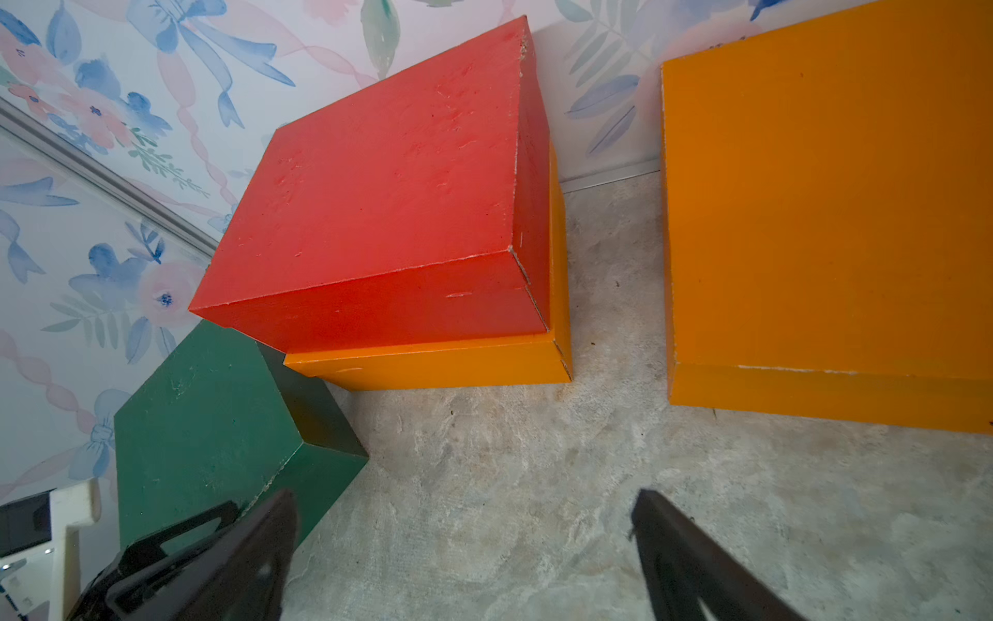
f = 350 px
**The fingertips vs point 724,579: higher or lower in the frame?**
The fingertips are higher in the frame.

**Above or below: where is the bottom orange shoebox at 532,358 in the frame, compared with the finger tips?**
The bottom orange shoebox at 532,358 appears above the finger tips in the frame.

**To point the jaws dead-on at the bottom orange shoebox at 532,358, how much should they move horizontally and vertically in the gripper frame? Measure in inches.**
Move the gripper 2.2 in to the right and 4.2 in down.

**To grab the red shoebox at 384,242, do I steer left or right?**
For the red shoebox at 384,242, it's left.

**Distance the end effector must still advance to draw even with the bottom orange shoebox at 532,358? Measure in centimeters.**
Close to 22.6 cm.

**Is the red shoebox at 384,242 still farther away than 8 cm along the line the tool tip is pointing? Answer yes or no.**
yes

